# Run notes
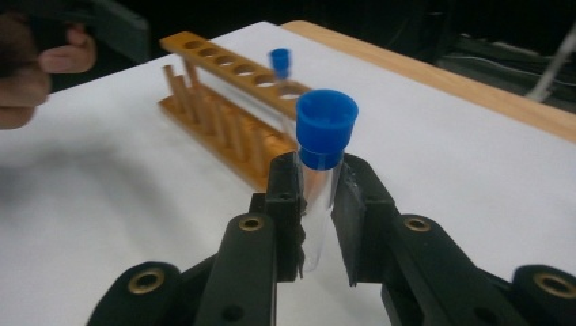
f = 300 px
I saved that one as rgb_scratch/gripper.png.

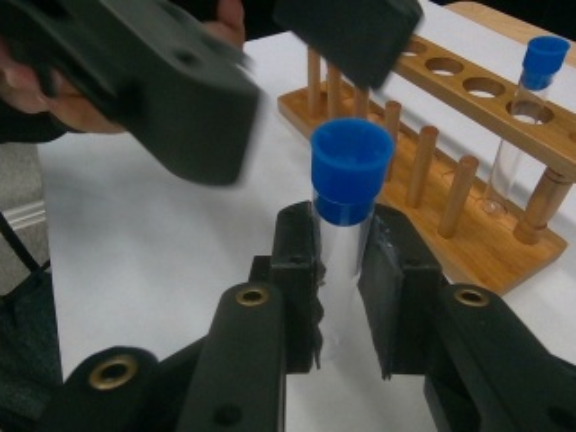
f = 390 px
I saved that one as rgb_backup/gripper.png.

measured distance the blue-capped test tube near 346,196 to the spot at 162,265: 20.4 cm
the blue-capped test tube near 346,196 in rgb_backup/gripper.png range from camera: 7.1 cm
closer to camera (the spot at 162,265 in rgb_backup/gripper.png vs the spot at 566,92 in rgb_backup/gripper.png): the spot at 162,265 in rgb_backup/gripper.png
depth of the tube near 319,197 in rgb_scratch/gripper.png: 8.7 cm
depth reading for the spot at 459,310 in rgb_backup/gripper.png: 6.6 cm
